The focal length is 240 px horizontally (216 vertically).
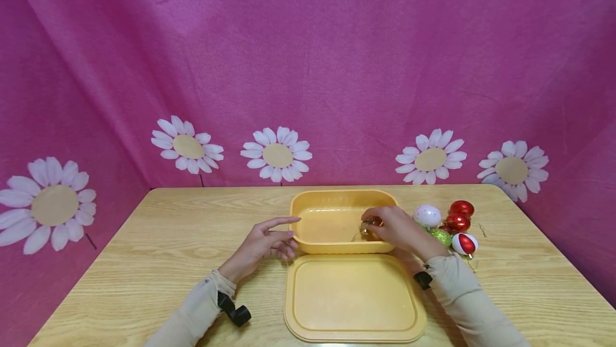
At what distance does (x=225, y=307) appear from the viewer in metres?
0.388

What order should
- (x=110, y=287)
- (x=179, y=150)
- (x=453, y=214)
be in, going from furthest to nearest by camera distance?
(x=179, y=150) > (x=453, y=214) > (x=110, y=287)

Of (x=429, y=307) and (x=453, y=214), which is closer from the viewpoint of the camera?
(x=429, y=307)

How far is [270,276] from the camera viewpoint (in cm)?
48.6

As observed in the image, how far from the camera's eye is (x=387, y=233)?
446 mm

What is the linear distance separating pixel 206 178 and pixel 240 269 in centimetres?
35.2

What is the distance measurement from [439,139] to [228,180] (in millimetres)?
568

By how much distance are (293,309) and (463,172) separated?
57.1 centimetres

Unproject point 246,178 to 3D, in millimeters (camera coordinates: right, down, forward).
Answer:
(-166, 16, 690)

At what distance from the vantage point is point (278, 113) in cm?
56.0

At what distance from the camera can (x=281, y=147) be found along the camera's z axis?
61.9 cm

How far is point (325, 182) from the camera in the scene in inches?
26.98

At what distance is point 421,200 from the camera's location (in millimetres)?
636

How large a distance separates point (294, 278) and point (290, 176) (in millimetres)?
302

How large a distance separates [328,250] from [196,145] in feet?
1.404

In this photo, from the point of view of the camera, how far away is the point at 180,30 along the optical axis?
16.13 inches

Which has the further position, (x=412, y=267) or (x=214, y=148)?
(x=214, y=148)

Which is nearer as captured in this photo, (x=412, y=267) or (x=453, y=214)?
(x=412, y=267)

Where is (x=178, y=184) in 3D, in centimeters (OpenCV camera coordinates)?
(-36.1, 3.3, 69.4)

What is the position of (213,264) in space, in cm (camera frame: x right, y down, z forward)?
(-19.1, 21.3, 50.8)

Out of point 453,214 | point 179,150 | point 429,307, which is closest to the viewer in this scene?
point 429,307

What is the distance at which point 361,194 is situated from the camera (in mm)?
610

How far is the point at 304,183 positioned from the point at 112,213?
18.80 inches
